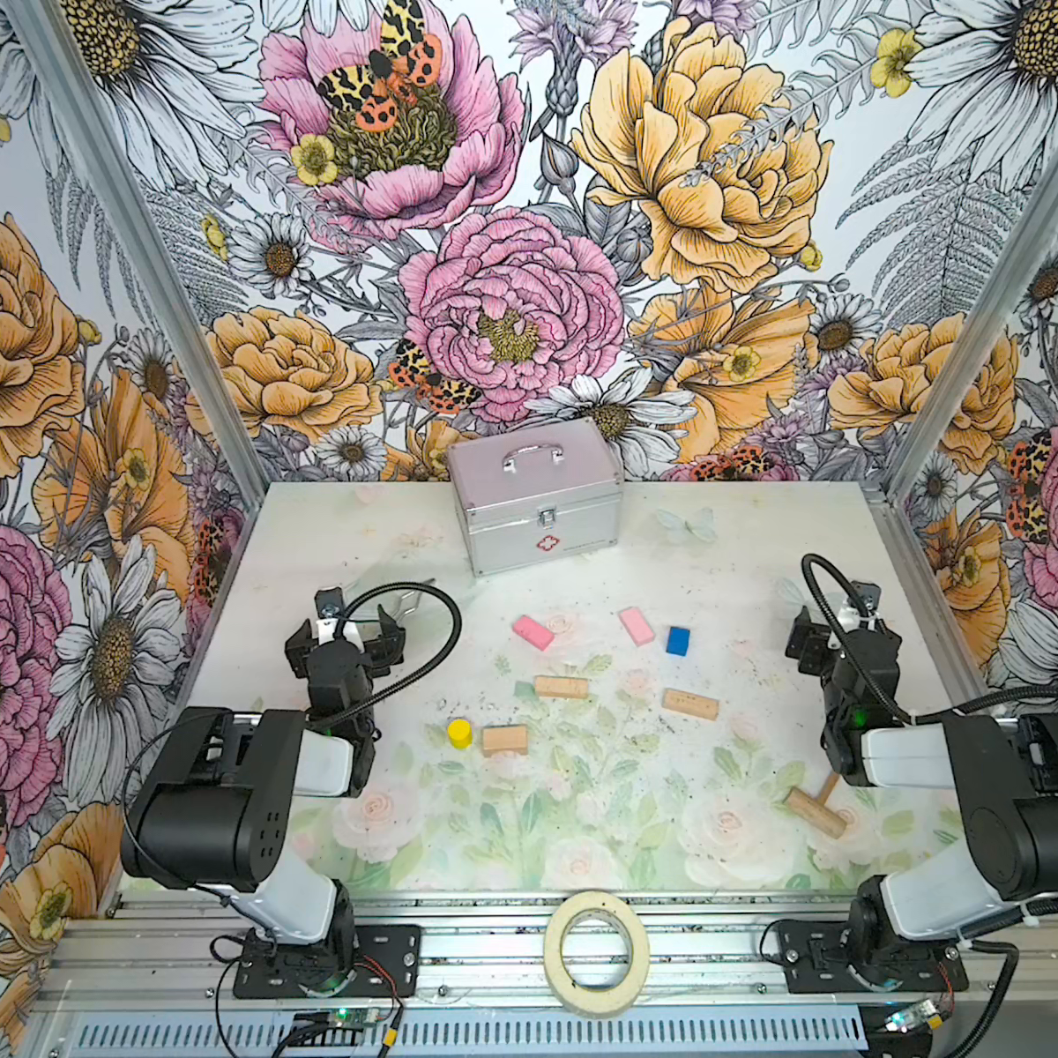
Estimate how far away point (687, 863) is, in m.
0.82
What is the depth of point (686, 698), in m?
0.95
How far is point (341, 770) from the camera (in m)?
0.67
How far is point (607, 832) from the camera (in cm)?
84.6
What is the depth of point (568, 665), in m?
1.00
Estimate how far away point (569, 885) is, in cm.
81.0
